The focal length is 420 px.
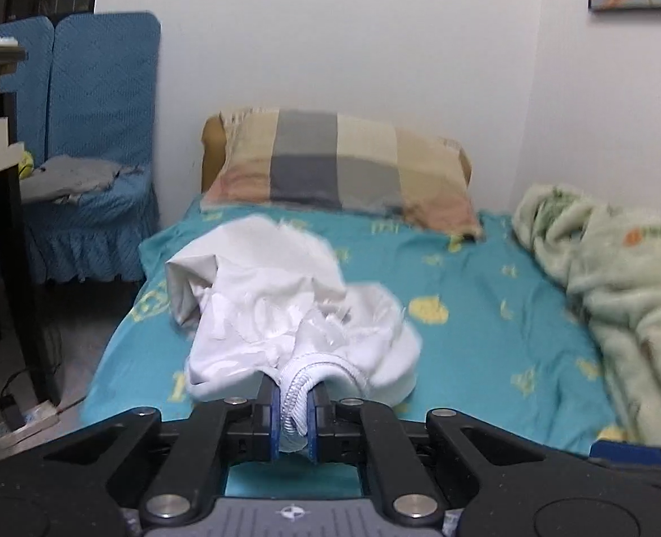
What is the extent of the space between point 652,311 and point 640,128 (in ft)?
2.375

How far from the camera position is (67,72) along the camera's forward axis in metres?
1.034

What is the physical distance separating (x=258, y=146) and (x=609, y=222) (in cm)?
85.6

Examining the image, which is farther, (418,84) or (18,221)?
(418,84)

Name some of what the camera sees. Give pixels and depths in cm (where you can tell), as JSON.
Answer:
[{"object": "plaid pillow", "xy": [340, 165], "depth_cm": 107.4}, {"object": "power strip", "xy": [24, 420], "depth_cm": 68.2}, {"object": "teal bed sheet", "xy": [488, 318], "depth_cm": 65.1}, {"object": "crumpled white garment", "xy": [284, 306]}, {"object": "pale green fleece blanket", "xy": [640, 295], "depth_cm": 49.5}]

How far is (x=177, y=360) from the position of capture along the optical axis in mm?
445

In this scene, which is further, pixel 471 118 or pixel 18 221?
pixel 471 118

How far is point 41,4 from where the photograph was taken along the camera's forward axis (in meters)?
1.051

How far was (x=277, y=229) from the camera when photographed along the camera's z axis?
0.553 meters

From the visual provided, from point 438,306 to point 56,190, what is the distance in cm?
86.6

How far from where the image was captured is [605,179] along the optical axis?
103.3cm

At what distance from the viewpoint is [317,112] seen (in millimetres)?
1162

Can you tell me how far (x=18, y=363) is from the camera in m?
0.872

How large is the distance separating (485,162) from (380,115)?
1.447 feet

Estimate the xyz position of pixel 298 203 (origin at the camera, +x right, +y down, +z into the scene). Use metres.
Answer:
(-0.075, -0.153, 0.994)

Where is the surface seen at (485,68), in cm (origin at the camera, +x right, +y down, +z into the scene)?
(56.6, -71.1, 131.8)

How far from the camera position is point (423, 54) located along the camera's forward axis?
127.3 cm

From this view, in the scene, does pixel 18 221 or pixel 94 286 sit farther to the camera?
pixel 94 286
